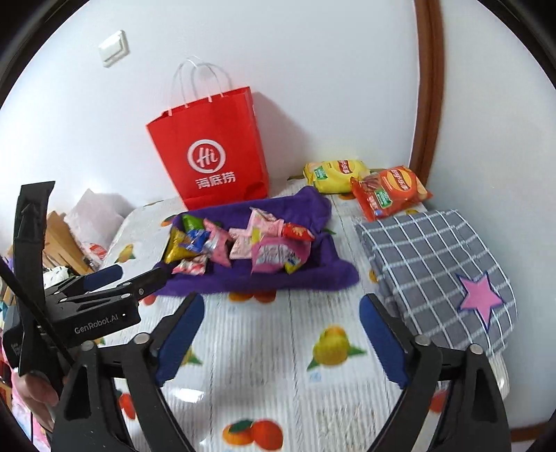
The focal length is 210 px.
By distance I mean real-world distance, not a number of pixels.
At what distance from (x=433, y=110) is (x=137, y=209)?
0.979 metres

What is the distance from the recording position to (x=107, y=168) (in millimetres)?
505

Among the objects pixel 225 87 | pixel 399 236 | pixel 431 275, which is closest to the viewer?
pixel 431 275

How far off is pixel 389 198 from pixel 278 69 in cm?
38.8

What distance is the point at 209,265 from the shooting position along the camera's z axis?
0.406 m

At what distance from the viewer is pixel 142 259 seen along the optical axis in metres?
0.448

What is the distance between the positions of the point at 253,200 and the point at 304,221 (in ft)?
0.408

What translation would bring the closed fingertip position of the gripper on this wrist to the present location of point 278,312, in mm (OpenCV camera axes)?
(-7, 83, 197)

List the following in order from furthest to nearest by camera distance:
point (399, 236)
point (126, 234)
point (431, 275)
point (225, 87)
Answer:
1. point (126, 234)
2. point (225, 87)
3. point (399, 236)
4. point (431, 275)

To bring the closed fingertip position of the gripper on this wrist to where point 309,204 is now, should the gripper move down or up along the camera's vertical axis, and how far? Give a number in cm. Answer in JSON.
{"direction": "up", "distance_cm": 10.7}

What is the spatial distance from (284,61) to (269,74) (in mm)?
49

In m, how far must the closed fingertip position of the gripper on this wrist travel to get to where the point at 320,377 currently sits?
0.197

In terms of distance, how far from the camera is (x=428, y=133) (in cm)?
46.3

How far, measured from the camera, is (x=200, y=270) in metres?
0.374

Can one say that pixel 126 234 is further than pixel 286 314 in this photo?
Yes

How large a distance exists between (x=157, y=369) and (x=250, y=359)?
0.821ft

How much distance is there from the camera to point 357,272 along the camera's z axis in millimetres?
352

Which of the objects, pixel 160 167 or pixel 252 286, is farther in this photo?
pixel 160 167

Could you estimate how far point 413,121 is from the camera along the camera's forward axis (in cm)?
48.0

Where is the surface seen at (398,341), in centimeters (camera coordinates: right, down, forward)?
(4.7, 4.2, 7.0)

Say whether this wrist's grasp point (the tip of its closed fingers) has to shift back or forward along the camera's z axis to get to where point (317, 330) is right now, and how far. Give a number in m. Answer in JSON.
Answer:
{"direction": "forward", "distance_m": 0.167}

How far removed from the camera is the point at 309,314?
12.44 inches

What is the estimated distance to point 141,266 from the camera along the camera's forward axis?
0.434 m

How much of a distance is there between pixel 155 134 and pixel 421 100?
684 millimetres

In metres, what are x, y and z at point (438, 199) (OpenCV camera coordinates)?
(0.479, -0.115, 0.526)

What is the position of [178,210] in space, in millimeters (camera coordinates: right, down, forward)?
(-304, -78, 571)

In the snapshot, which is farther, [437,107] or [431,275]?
[437,107]
